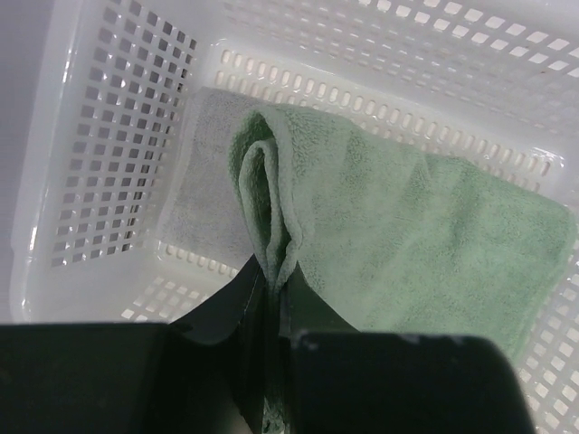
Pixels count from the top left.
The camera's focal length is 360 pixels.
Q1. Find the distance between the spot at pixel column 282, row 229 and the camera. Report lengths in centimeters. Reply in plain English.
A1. In this image, the depth of the spot at pixel column 282, row 229 is roughly 12.0 centimeters.

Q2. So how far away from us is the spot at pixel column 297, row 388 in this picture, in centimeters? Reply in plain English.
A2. The z-distance from the camera to the spot at pixel column 297, row 388 is 3.0 centimeters.

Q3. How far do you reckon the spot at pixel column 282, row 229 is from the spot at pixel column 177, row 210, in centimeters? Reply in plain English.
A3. Taking depth into account, the spot at pixel column 282, row 229 and the spot at pixel column 177, row 210 are 16.1 centimeters apart.

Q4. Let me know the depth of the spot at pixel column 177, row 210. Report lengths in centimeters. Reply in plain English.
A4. The spot at pixel column 177, row 210 has a depth from the camera of 26.0 centimeters.

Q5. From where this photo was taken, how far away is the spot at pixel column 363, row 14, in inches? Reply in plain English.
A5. The camera is separated from the spot at pixel column 363, row 14 by 7.8 inches.

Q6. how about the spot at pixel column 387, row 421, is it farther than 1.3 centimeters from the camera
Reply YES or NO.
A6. YES

